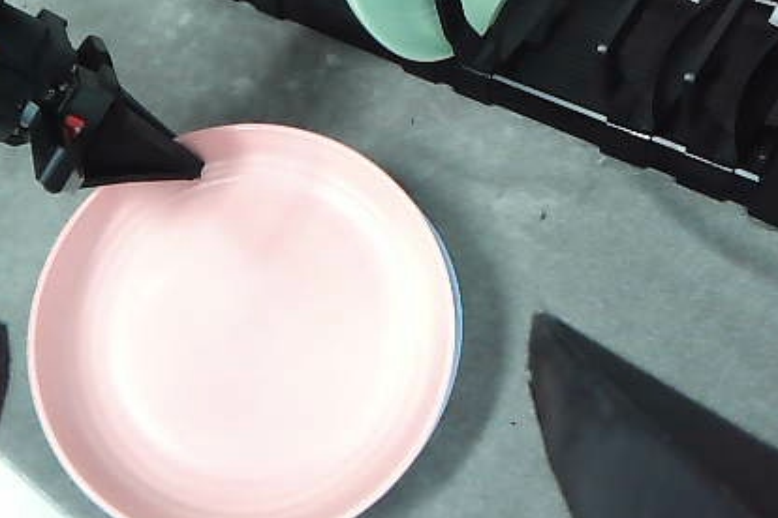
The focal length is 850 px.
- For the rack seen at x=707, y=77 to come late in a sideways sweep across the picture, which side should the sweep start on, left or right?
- left
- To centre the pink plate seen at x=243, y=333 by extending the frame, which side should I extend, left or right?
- left
